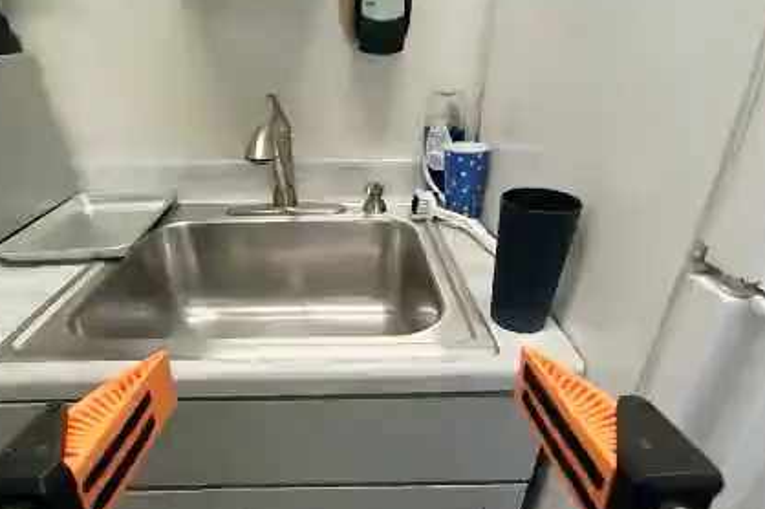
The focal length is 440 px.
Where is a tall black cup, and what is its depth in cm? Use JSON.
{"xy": [537, 260], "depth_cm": 50.6}
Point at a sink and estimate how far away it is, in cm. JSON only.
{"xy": [260, 350], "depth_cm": 53.2}
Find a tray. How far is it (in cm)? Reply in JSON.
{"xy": [86, 229], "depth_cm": 84.4}
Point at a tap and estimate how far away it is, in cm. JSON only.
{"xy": [273, 152], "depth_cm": 69.2}
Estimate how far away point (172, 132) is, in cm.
95.8
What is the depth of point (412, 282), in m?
0.818
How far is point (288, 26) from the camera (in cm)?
86.5
